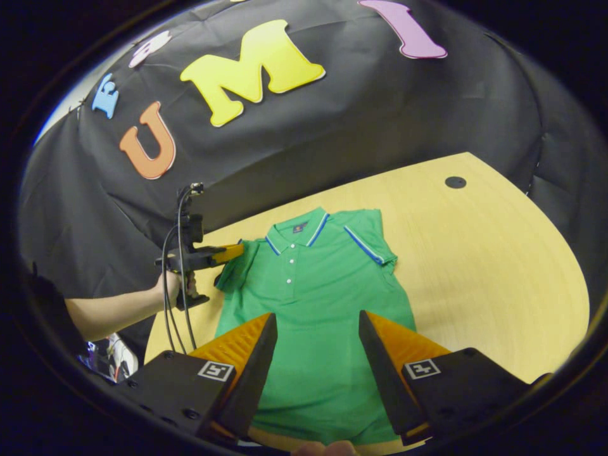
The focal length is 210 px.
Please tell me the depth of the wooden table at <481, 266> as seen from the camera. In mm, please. 216
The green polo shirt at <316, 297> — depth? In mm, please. 322
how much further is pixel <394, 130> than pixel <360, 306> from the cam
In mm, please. 169
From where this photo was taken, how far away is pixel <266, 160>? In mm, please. 552
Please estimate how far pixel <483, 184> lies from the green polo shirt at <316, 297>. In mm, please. 468
